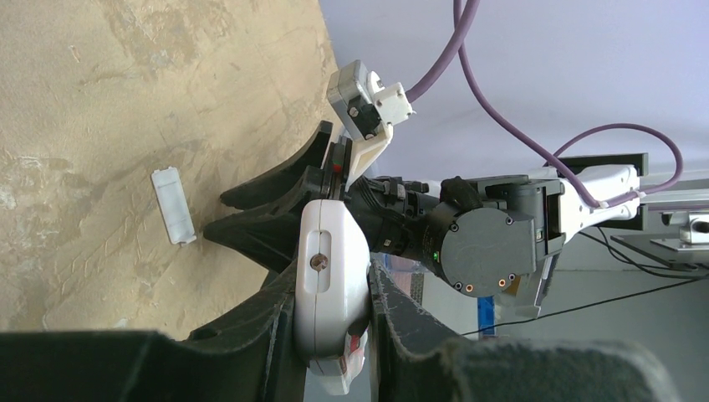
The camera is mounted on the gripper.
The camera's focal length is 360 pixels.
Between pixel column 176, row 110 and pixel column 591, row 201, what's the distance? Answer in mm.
388 millimetres
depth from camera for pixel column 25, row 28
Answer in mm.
191 millimetres
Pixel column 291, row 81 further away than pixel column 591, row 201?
yes
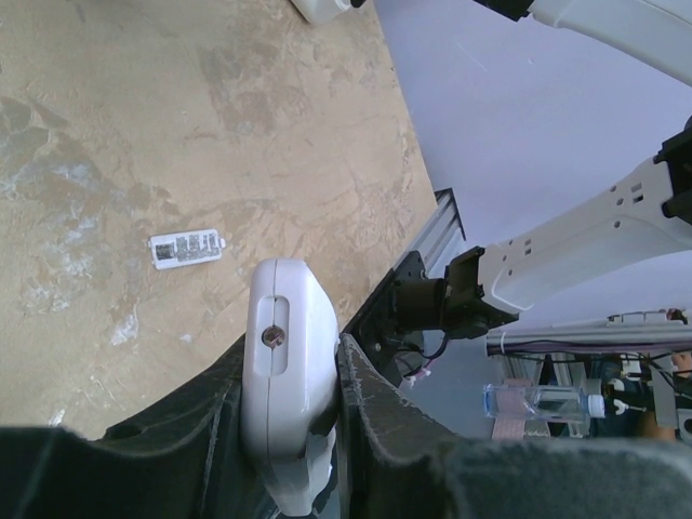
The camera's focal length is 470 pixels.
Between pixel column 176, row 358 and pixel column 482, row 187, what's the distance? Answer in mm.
613 millimetres
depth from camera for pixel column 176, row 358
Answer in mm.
321 millimetres
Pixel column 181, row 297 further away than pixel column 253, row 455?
yes
